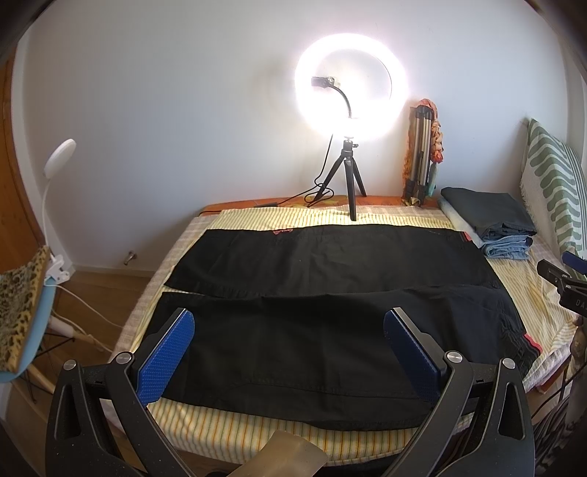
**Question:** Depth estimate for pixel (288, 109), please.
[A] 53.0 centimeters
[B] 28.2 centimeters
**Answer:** [A] 53.0 centimeters

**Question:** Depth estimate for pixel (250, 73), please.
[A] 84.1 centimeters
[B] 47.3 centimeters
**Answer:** [B] 47.3 centimeters

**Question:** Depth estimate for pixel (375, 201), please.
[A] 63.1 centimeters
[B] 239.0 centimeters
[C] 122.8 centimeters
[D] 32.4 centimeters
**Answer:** [A] 63.1 centimeters

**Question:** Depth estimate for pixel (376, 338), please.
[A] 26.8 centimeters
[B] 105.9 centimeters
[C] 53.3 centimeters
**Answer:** [A] 26.8 centimeters

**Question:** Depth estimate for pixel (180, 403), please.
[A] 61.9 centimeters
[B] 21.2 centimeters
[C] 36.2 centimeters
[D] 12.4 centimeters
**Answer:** [B] 21.2 centimeters

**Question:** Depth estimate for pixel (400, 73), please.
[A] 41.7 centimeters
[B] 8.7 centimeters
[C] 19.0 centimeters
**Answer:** [A] 41.7 centimeters

